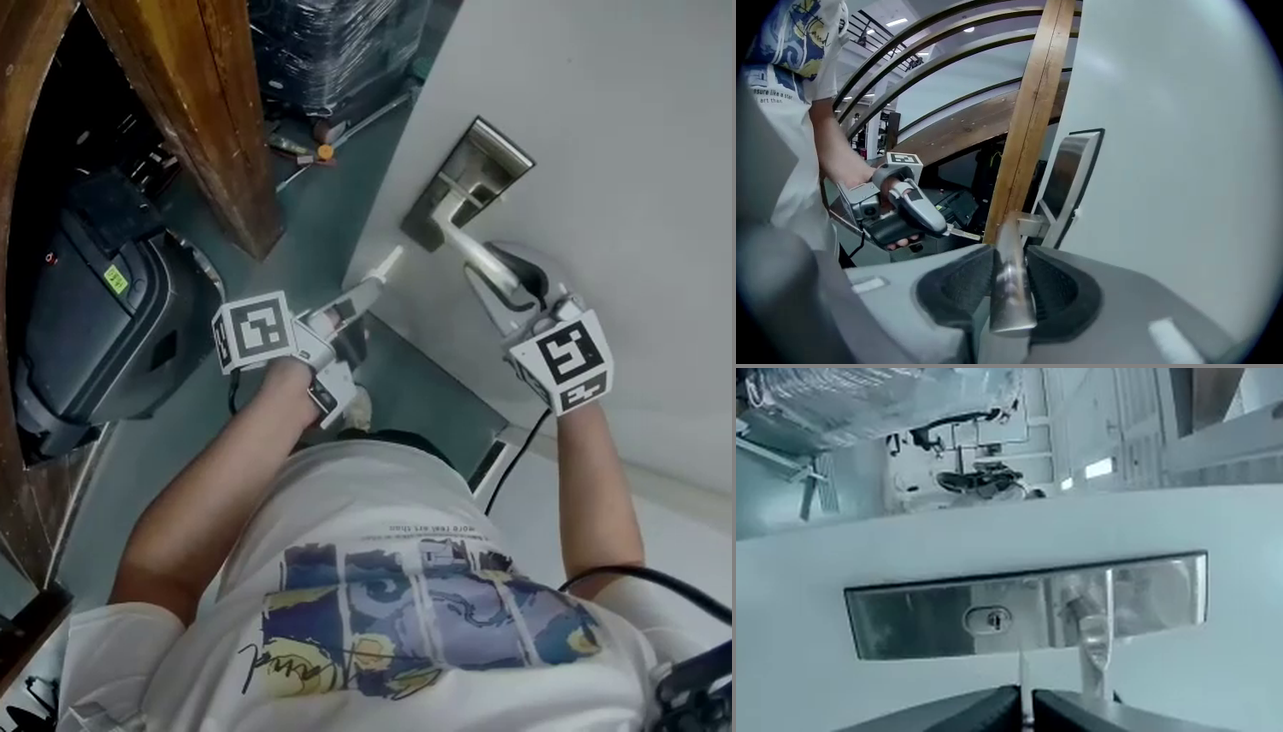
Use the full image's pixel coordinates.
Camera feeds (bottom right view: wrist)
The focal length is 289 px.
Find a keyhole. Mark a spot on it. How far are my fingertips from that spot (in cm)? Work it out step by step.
Where the fingertips would meet: pixel (1041, 684), depth: about 11.0 cm
Keyhole: pixel (987, 619), depth: about 23.3 cm
Ahead = object depth - fingertip depth = 23.3 - 11.0 = 12.3 cm
Right of the fingertips: about -3.6 cm
Down from the fingertips: about 0.2 cm
Straight-line distance = sqrt(ahead^2 + right^2 + down^2) = sqrt(12.3^2 + (-3.6)^2 + 0.2^2) = 12.8 cm
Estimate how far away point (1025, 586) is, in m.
0.230
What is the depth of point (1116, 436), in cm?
323.3
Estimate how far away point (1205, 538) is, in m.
0.239
